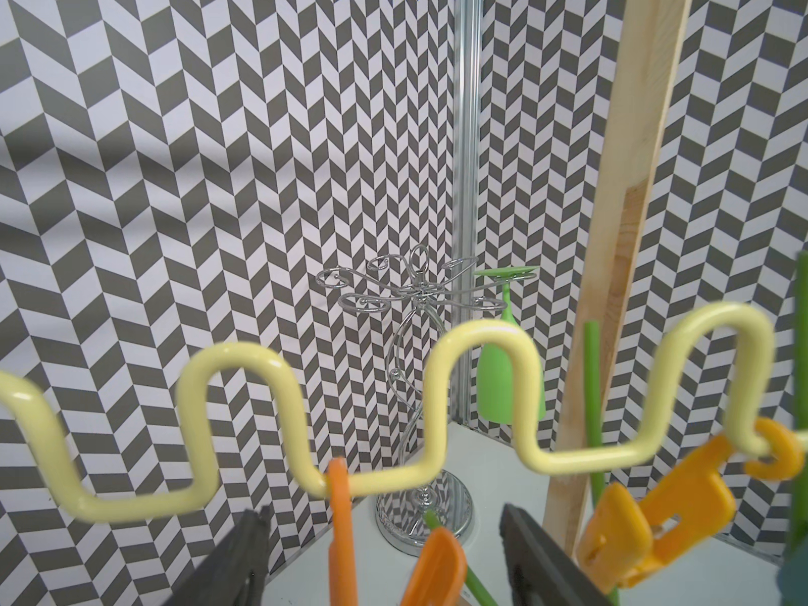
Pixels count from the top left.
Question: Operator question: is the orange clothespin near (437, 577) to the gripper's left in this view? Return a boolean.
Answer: False

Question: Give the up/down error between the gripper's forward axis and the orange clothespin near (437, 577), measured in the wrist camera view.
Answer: Around 0.2 cm down, I think.

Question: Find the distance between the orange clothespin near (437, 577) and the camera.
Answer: Roughly 8.4 cm.

